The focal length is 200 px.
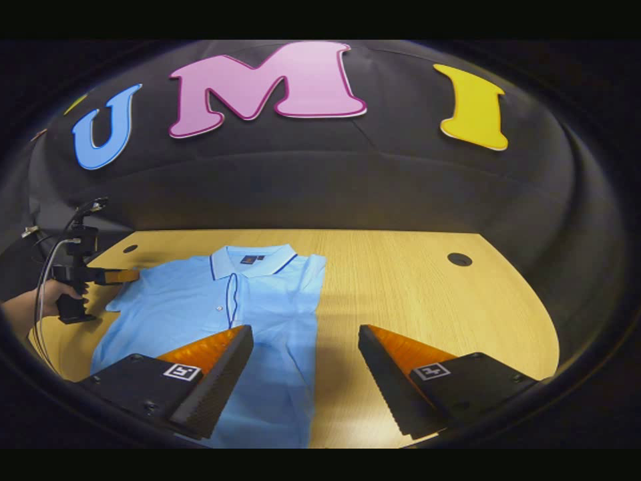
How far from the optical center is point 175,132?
0.923ft

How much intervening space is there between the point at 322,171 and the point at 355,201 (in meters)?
0.110

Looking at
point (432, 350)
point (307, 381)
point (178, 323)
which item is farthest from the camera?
point (178, 323)

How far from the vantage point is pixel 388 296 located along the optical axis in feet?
0.973

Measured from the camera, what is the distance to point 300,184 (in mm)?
416

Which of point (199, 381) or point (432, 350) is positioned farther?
point (432, 350)

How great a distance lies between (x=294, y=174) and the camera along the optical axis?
1.301 ft

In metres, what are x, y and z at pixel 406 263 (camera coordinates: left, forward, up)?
(-0.175, 0.377, -0.049)

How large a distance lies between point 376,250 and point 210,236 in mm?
430

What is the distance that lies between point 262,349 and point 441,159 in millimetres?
498

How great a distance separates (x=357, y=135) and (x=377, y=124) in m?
0.050

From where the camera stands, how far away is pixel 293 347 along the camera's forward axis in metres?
0.215

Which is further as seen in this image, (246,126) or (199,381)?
(246,126)

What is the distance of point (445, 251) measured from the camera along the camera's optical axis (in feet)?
1.361

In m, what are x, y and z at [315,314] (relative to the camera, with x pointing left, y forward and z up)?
(0.006, 0.268, -0.118)

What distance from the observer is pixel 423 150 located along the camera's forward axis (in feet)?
1.060

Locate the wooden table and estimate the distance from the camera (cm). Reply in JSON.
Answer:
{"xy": [410, 294], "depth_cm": 29.8}

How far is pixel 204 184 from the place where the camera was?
1.343 feet
